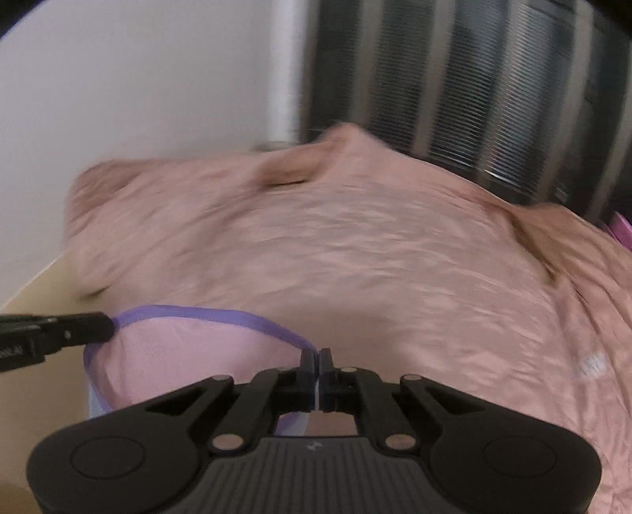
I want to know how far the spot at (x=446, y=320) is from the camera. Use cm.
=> 28.9 centimetres.
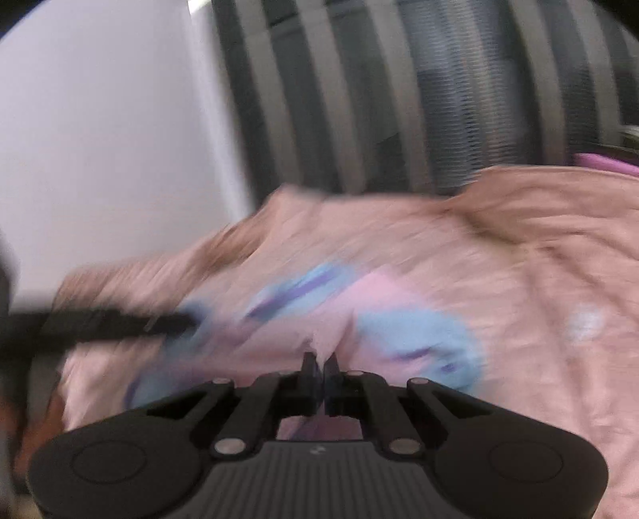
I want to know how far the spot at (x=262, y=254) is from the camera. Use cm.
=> 51.4 centimetres.
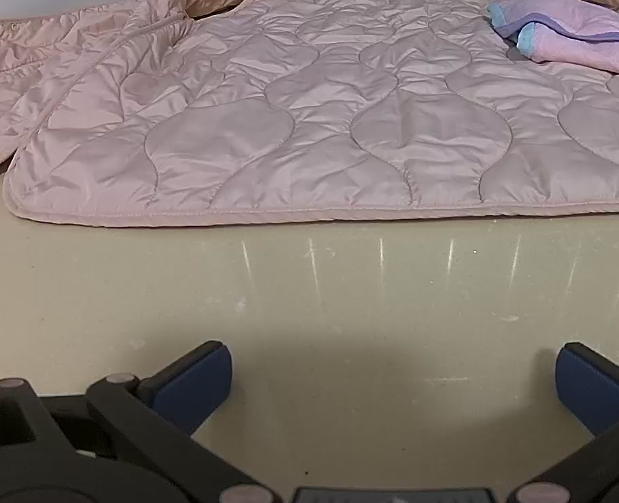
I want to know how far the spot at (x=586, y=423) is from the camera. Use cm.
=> 11.3 centimetres.
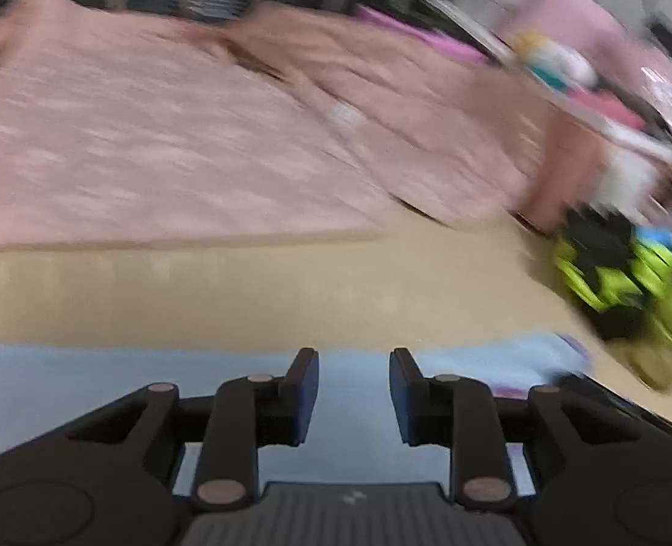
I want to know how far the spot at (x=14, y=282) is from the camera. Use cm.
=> 23.0 centimetres.
